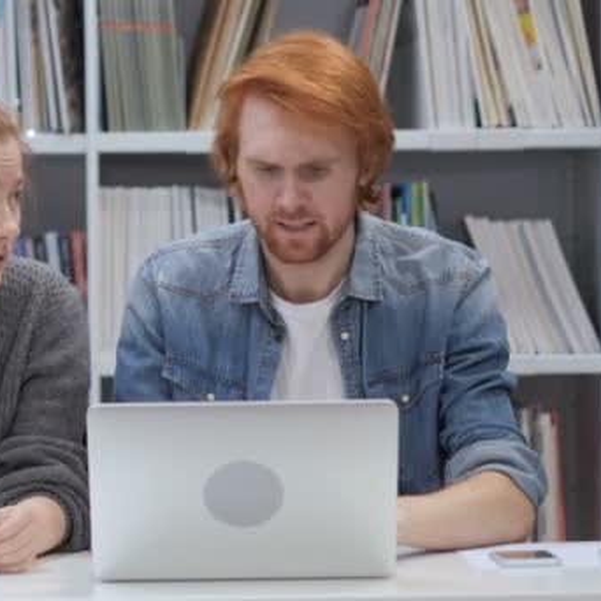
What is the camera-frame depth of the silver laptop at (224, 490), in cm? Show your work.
Edge pixels: (89, 492), (396, 488)
Physical span across the line of sight ≈ 35.7 cm
Apparent span = √((396 - 89)² + (492 - 488)²) = 307 px
Focal length ≈ 2780 px
Depth = focal length × physical span / apparent span = 2780 × 35.7 / 307 = 323.3 cm
